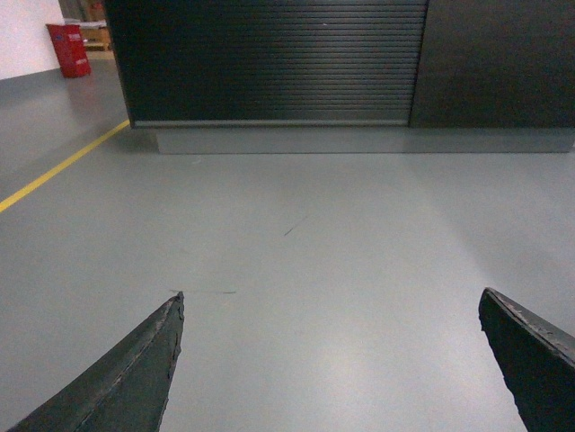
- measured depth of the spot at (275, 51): 1.559 metres.
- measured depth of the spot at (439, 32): 1.494 metres.
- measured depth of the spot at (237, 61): 1.584 metres.
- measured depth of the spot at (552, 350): 0.074 metres.
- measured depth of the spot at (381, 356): 0.805 metres.
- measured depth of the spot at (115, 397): 0.069 metres.
